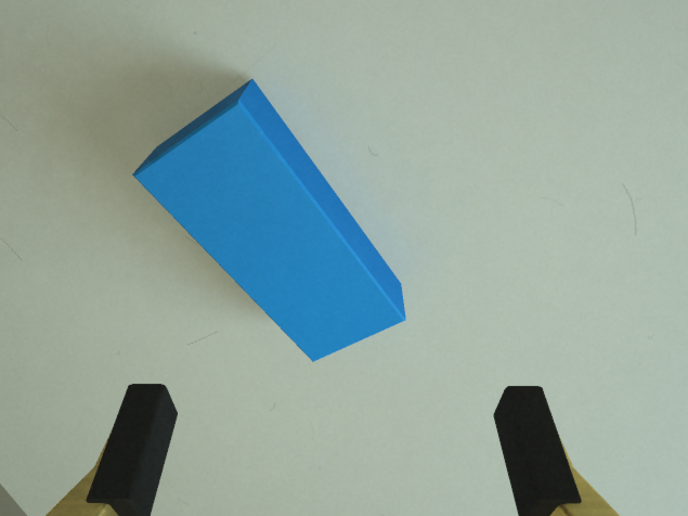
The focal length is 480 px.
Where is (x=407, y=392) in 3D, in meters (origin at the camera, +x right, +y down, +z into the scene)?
(0.032, 0.067, 0.236)

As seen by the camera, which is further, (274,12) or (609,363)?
(609,363)

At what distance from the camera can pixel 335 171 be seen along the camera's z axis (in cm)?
17.0

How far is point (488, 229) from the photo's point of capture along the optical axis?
0.182m

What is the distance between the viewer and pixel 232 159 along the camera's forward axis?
0.467ft

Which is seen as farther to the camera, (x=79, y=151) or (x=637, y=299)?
(x=637, y=299)

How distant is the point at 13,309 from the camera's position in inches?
8.22

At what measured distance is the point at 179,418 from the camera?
25.1 cm

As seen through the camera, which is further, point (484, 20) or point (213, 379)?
point (213, 379)

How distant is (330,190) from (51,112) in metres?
0.096

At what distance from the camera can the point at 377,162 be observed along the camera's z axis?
16.7cm

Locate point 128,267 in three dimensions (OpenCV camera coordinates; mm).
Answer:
(-88, 4, 195)

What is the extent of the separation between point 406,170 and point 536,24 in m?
0.059

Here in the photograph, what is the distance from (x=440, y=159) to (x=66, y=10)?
0.408 ft

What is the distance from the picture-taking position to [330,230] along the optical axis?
15.6 centimetres

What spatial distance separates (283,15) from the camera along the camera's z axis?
0.465 ft

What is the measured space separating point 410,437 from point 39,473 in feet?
0.714
